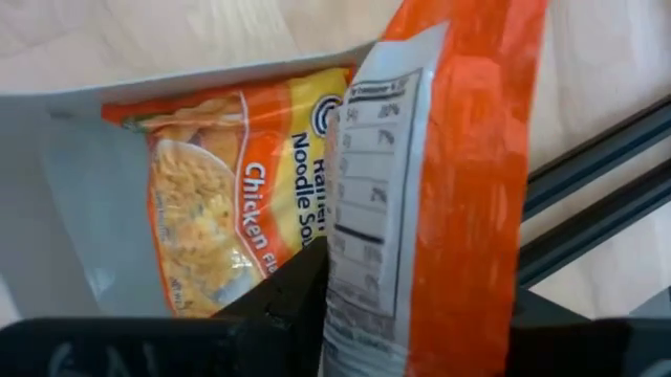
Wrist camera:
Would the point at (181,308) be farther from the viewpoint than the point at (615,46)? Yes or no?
No
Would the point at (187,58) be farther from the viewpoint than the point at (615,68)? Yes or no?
No
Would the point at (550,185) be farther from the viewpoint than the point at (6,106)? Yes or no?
Yes
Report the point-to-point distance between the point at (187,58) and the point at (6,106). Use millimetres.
84
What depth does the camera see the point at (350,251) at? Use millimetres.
63
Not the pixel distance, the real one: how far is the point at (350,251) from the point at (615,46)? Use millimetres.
297
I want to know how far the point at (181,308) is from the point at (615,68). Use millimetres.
331
